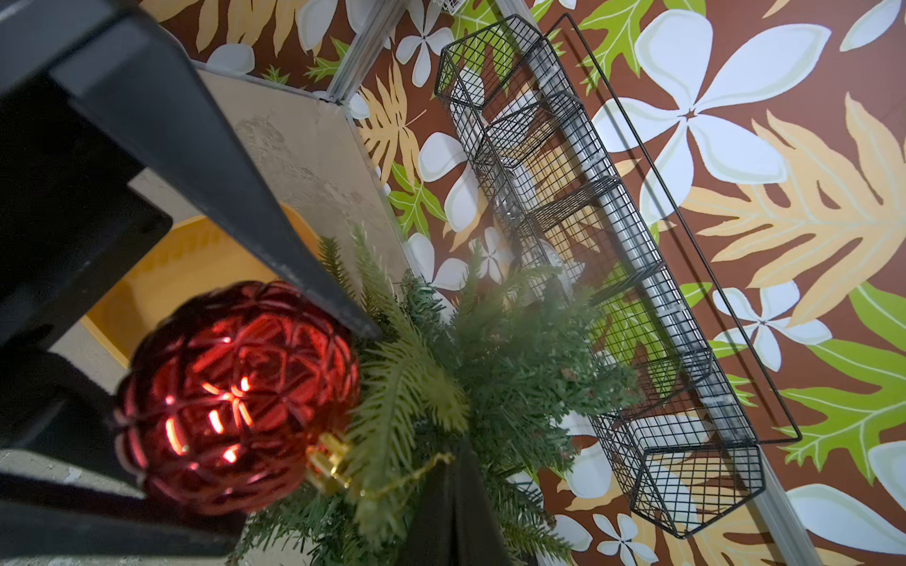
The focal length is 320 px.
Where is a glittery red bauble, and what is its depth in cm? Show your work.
Location: (240, 380)
Edges: (147, 336), (305, 453)
Size in the image = √((305 − 147)² + (453 − 336)²) = 197 px
Physical size ≈ 4.2 cm
Depth = focal length × physical size ÷ size in the image = 320 × 4.2 ÷ 197 = 6.8 cm
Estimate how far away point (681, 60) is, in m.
0.380
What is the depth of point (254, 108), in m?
0.553
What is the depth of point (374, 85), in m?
0.701
